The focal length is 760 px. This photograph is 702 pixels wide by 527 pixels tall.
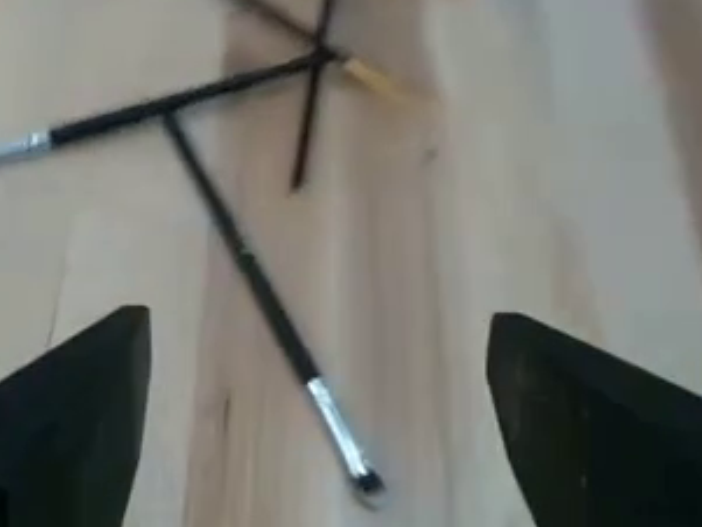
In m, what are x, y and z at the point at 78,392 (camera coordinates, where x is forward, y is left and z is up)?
(0.075, 0.028, -0.013)

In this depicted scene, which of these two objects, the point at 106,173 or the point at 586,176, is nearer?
the point at 106,173

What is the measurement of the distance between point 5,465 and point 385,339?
189mm

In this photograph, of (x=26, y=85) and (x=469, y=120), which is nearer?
(x=26, y=85)

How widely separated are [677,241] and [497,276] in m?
0.07

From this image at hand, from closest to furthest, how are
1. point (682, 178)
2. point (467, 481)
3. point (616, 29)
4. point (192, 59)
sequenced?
point (467, 481), point (192, 59), point (682, 178), point (616, 29)

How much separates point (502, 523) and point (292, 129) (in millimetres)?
144

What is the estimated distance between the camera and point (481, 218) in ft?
0.89

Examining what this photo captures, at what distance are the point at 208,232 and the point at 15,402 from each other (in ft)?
0.58

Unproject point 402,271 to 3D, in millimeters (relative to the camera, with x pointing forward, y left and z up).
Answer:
(256, -16, -2)

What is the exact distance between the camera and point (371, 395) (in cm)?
23.7

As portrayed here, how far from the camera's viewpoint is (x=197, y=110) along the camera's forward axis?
264 millimetres

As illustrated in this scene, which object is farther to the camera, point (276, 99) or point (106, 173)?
point (276, 99)

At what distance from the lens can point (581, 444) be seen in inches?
3.42

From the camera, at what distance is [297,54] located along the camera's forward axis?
284mm

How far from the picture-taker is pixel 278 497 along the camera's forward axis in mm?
218

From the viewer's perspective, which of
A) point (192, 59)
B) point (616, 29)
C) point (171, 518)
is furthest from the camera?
point (616, 29)

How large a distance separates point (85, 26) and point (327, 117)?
97mm

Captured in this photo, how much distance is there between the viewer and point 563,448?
91mm

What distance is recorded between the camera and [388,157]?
274 millimetres

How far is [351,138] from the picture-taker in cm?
27.4

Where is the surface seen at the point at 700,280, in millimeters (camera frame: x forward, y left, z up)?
(282, -120, -5)

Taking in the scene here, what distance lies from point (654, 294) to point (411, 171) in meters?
0.09
